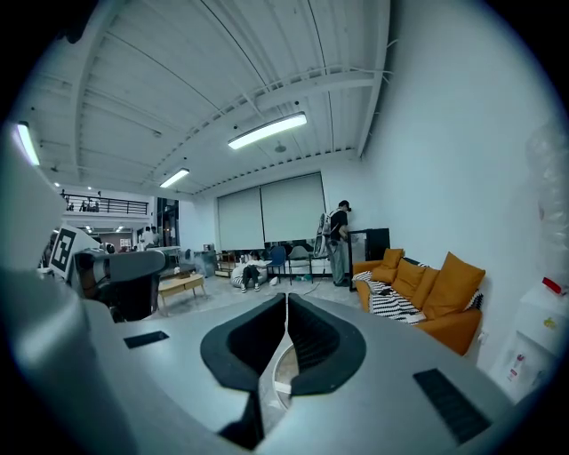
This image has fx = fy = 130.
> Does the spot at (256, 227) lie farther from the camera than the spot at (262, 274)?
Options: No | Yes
Yes
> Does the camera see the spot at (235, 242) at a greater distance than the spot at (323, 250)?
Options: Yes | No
Yes
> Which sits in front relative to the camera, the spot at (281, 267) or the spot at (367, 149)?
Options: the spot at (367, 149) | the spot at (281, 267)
the spot at (367, 149)
